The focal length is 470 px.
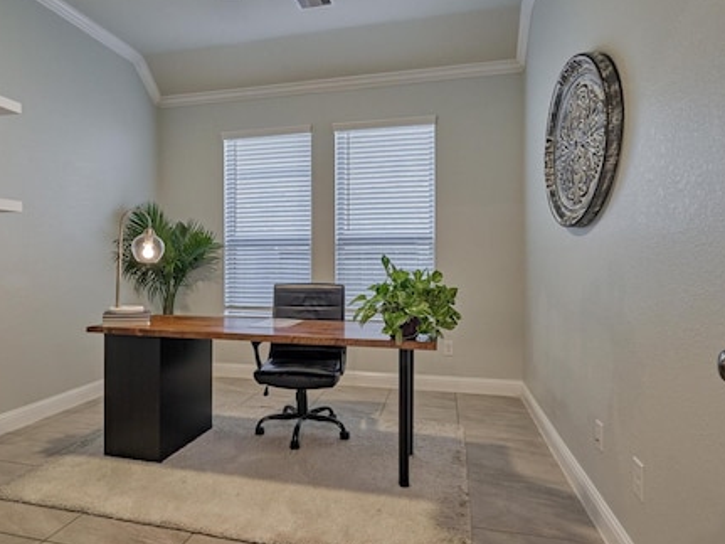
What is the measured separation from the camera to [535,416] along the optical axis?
340cm

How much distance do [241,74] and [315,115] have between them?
0.79 metres

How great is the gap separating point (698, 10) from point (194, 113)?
4.17 m

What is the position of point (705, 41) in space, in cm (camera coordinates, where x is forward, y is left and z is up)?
(131, -89, 60)

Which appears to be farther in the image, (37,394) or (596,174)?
(37,394)

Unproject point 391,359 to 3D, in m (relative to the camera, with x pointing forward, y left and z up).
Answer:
(4.23, -0.23, -0.78)

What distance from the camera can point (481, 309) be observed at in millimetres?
4127

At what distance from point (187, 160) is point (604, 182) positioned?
149 inches

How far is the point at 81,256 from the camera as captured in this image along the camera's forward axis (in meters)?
3.52

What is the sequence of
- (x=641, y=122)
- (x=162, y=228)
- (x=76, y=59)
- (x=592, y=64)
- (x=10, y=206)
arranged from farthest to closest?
1. (x=162, y=228)
2. (x=76, y=59)
3. (x=10, y=206)
4. (x=592, y=64)
5. (x=641, y=122)

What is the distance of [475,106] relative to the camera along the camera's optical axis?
4095 mm

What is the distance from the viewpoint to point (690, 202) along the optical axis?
1.40m

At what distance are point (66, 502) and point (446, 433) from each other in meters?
2.19

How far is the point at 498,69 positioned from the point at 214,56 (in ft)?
8.16

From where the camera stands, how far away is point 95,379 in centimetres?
365

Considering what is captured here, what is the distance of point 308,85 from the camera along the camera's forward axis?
167 inches

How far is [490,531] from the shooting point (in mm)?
2023

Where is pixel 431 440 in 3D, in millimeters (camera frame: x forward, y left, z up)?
(2999, -414, -1051)

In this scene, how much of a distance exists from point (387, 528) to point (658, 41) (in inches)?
80.0

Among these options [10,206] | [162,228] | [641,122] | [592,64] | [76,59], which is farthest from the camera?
[162,228]

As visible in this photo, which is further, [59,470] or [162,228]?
[162,228]

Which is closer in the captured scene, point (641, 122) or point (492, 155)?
point (641, 122)

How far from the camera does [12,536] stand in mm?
1788
